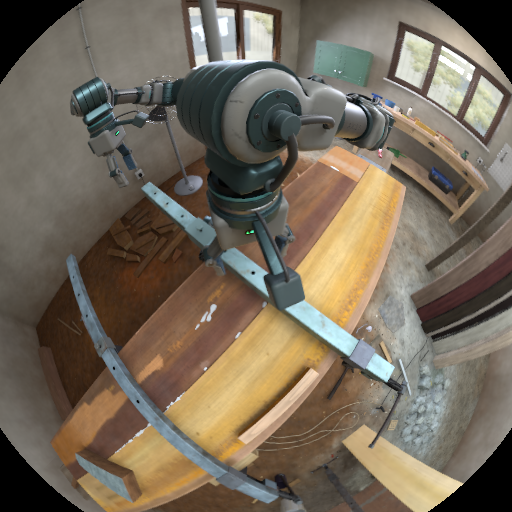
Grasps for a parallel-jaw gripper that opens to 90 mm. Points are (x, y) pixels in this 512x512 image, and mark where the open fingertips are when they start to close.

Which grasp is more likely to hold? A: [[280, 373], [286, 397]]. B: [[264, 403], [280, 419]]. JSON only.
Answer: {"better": "B", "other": "finger_hits_object"}

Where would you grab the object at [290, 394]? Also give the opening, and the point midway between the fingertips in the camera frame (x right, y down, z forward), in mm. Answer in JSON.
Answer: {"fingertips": [[266, 399], [284, 417]], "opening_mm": 65, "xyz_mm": [45, 349, 322]}

